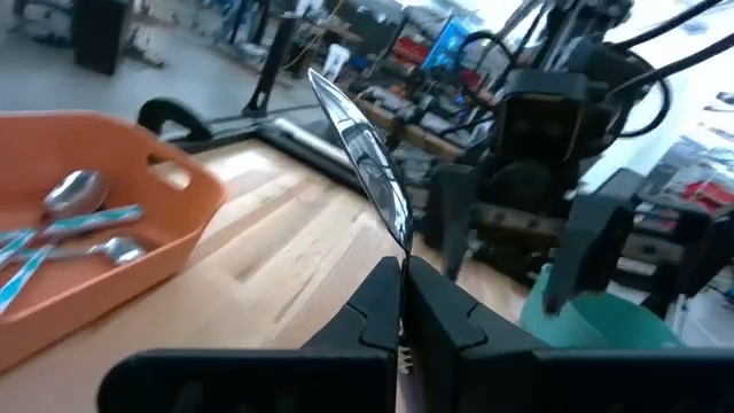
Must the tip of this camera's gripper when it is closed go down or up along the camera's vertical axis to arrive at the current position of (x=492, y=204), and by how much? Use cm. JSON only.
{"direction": "up", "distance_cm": 2.2}

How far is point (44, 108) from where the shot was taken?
2067 millimetres

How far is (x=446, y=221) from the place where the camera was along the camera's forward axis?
19.9 cm

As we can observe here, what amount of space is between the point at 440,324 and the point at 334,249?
0.393 metres

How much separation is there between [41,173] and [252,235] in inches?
7.21

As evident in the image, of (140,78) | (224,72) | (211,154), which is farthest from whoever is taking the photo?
(224,72)

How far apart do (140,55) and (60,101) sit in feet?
5.042

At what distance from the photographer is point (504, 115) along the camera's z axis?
0.755 ft

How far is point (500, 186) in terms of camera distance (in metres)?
0.240

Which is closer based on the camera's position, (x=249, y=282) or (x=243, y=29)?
(x=249, y=282)

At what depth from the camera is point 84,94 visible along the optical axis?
95.75 inches

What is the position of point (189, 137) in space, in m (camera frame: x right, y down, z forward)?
(-0.244, -0.099, 0.503)

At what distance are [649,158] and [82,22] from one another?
5550mm

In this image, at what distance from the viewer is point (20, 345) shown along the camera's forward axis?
19.4 cm

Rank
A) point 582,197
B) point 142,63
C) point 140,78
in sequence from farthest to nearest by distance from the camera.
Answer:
point 142,63, point 140,78, point 582,197

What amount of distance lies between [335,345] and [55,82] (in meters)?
3.229

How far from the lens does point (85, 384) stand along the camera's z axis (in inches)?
8.14

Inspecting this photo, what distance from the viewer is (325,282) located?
38.9 centimetres

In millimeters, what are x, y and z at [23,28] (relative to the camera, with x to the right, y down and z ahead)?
(-2690, -1412, 2871)

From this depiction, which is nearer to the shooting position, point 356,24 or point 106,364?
point 106,364

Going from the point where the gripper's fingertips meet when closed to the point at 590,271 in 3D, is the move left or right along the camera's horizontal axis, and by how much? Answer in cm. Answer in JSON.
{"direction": "right", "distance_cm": 10.7}

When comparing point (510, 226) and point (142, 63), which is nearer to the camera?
point (510, 226)

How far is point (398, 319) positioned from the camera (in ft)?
0.224

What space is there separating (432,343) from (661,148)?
204.30 inches

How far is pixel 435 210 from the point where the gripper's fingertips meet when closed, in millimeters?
135

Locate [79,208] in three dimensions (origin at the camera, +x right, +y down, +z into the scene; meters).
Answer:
(-0.232, -0.001, 0.294)

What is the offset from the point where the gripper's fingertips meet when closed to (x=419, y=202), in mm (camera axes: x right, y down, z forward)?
(24, -24, 143)
